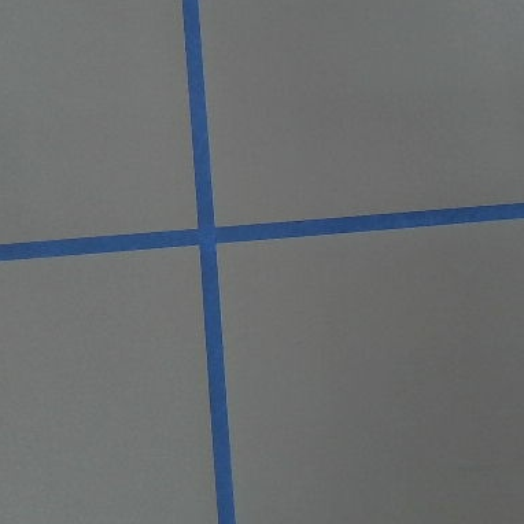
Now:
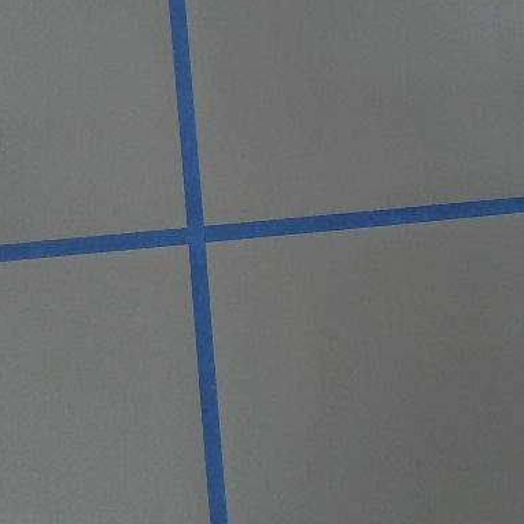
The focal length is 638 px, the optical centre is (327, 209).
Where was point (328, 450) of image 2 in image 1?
[334, 450]
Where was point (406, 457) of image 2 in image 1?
[411, 457]
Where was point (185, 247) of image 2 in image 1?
[196, 248]
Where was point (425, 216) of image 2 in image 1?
[432, 219]
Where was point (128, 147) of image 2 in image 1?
[141, 149]
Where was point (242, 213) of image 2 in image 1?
[252, 215]
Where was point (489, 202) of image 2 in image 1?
[494, 207]
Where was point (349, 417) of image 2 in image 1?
[355, 417]
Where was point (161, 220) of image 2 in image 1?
[172, 221]
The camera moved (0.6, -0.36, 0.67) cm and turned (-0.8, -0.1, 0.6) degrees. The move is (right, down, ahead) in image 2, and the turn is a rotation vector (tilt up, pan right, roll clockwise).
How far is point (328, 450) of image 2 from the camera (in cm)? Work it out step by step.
Match in image 1: (334, 450)
Lens distortion: small
Corrected for the turn = (334, 450) rotated by (0.8, 0.1, -0.6) degrees = (338, 440)
Disparity in x = 338 - 328 = 10 px
Pixels from centre = 338 - 327 = 11 px
Depth = (focal length * move right - pixels from centre * move ahead) / disparity = (638 * 0.6 - 11 * 0.67) / 10 = (382.8 - 7.37) / 10 = 375.43 / 10 = 37.5 cm
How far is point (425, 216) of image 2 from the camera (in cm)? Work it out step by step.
Match in image 1: (432, 219)
Lens distortion: small
Corrected for the turn = (432, 219) rotated by (0.8, 0.1, -0.6) degrees = (433, 209)
Disparity in x = 433 - 425 = 8 px, too small to triangulate
Estimated depth ≈ 38.7 cm
